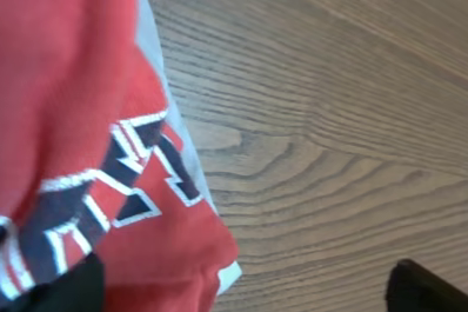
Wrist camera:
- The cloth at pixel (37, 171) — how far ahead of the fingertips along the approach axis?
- Roughly 53 mm ahead of the tips.
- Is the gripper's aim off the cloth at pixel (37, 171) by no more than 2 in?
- no
